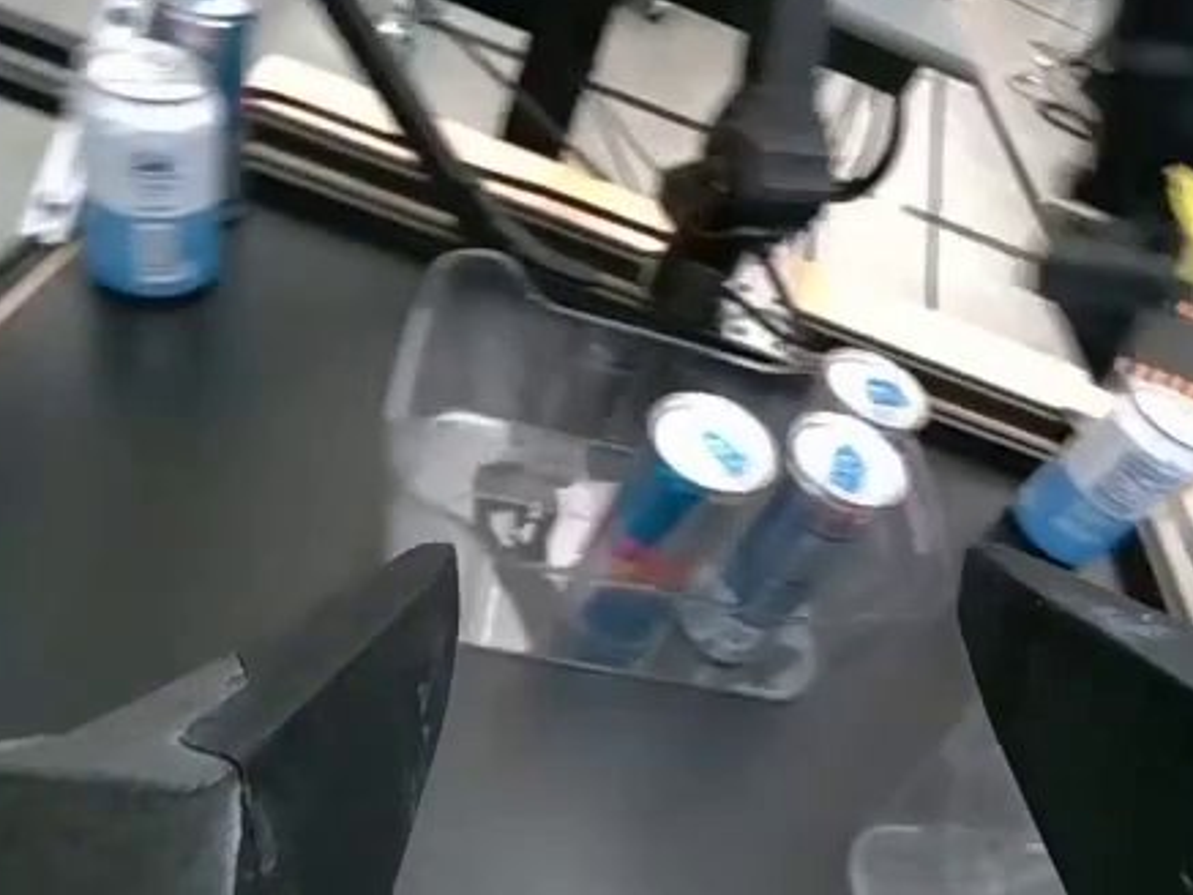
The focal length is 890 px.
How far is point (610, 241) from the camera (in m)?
0.65
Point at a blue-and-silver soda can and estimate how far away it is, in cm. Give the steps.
Location: (154, 118)
Endpoints: (148, 41), (153, 295)
Apparent size = √((153 − 148)² + (295 − 41)²) = 254 px
Physical size ≈ 12.7 cm
Distance from the camera = focal length × physical size / apparent size = 890 × 12.7 / 254 = 44.5 cm
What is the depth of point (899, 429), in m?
0.41
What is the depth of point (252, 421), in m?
0.46
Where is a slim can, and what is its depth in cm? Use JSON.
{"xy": [705, 465], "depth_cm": 34.9}
